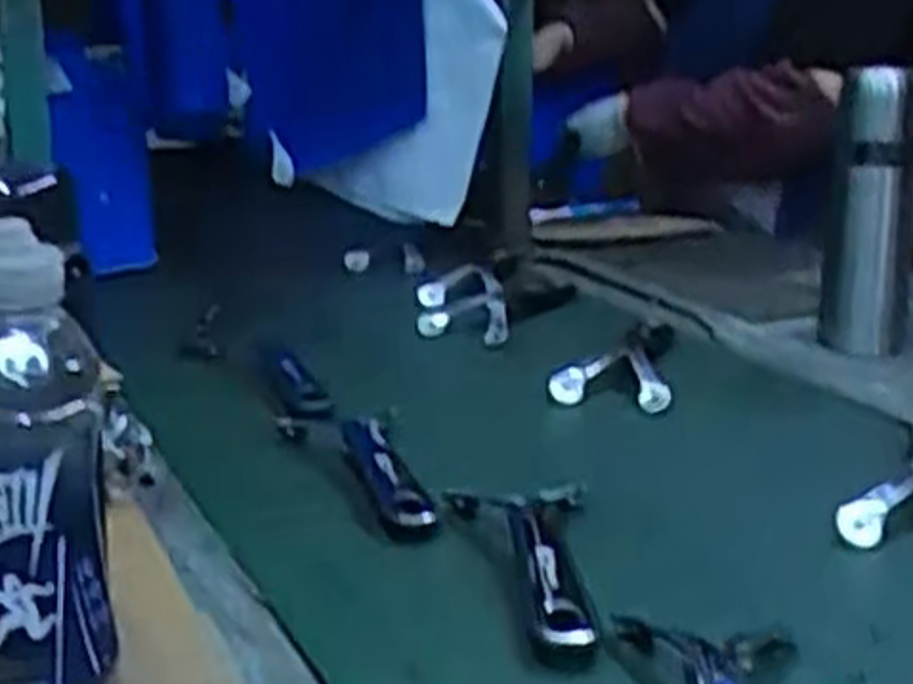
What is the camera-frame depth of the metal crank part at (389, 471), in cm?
82.8
